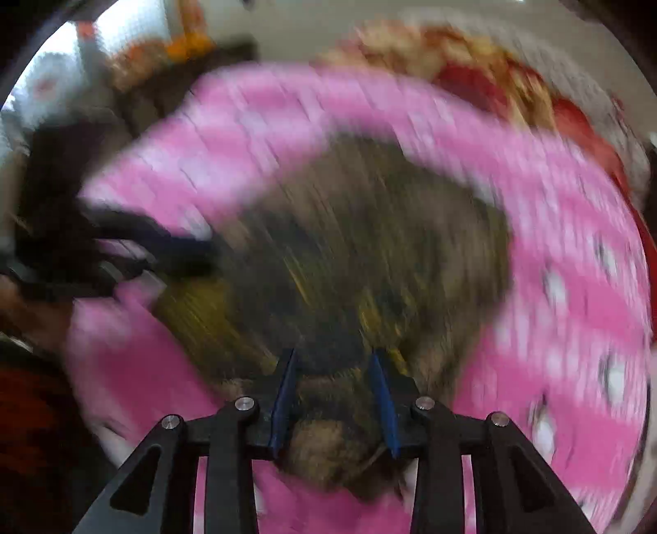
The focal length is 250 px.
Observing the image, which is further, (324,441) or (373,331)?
(373,331)

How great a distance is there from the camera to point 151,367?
15.3 cm

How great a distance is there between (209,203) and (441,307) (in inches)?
10.01

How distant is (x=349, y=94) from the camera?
0.321 m

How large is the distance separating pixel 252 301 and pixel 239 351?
0.118 feet

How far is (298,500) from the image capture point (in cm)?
10.8

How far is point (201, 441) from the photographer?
0.061 metres

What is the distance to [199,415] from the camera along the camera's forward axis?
13.7 cm

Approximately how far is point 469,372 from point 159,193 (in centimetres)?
42.4

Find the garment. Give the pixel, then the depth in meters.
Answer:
(369,255), 0.180 meters

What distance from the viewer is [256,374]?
5.78 inches

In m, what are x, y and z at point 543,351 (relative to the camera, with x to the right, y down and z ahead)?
(0.171, 0.049, 0.146)

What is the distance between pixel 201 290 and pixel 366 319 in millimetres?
119

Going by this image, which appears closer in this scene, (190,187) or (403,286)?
(403,286)

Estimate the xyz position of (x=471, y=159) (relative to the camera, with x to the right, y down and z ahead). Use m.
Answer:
(0.171, -0.160, 0.243)

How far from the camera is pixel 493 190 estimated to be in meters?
0.227

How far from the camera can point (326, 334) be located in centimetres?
15.6

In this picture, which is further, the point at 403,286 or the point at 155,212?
the point at 155,212
